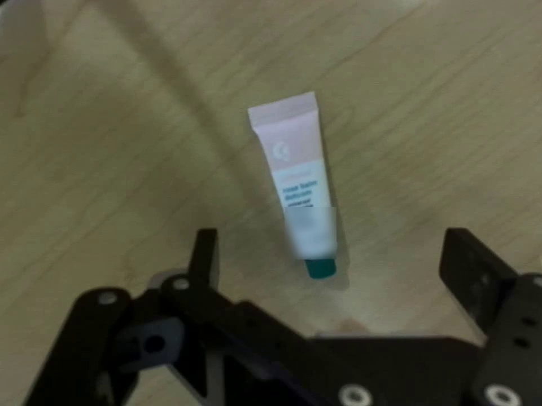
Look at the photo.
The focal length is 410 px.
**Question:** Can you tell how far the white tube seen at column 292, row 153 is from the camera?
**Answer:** Close to 15.0 cm.

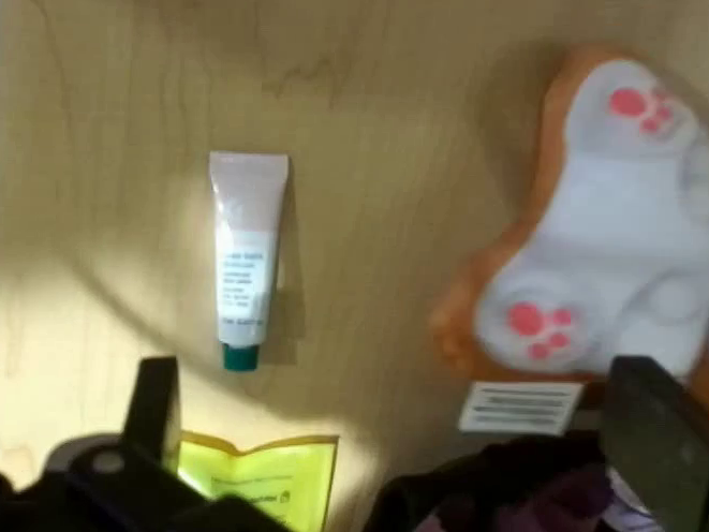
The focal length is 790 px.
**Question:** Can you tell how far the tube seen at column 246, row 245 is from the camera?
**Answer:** Close to 25.0 cm.

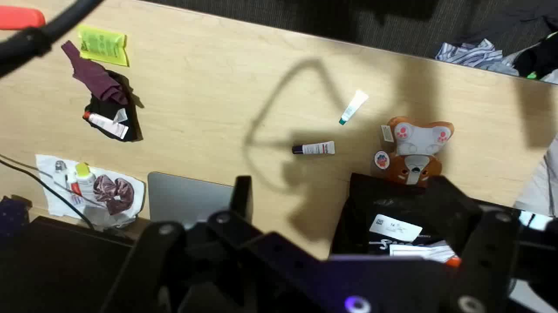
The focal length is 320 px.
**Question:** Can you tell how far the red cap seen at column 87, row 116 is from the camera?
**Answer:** Close to 64.2 cm.

